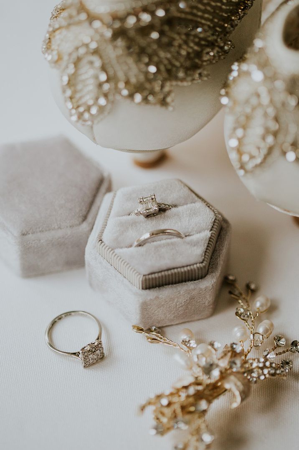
Estimate the physical length of the plain silver wedding ring at <157, 235> from the picture.
1.7 cm
how wide is the grey velvet ring box at <160, 260>, more than 3.3 cm?
yes
How far is the grey velvet ring box at <160, 260> from me, looking through this camera?
25.2 cm
Measure the straight-line distance from the plain silver wedding ring at <157, 235> to the diamond engagement ring at <86, 350>.
4.9 cm
what depth is the plain silver wedding ring at <157, 235> at
25.6 cm
